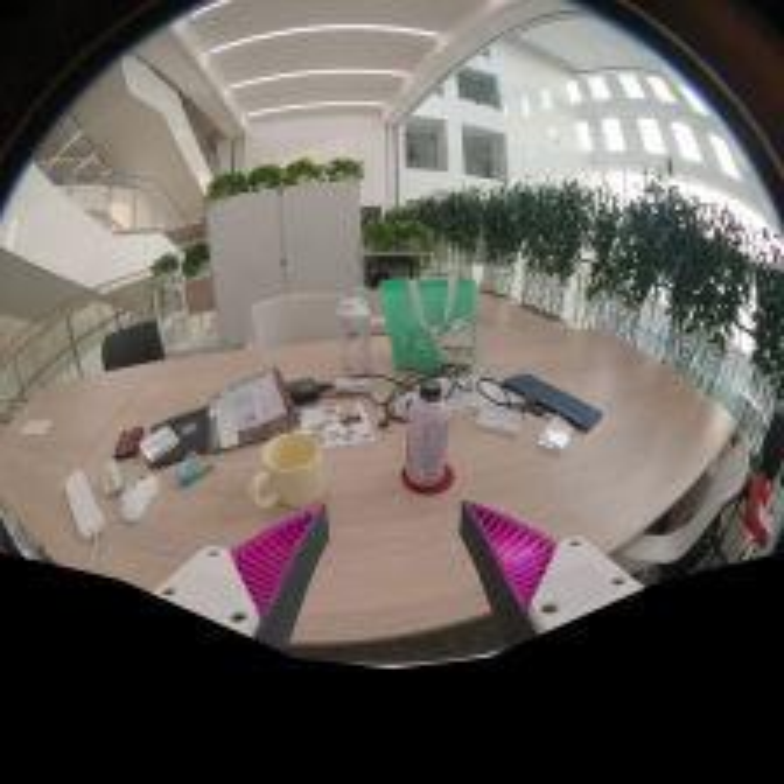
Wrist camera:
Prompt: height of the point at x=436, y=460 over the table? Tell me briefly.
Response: Relative to the table, the height of the point at x=436, y=460 is 5.5 centimetres.

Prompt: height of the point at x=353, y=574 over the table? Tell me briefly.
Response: The point at x=353, y=574 is 0.0 centimetres above the table.

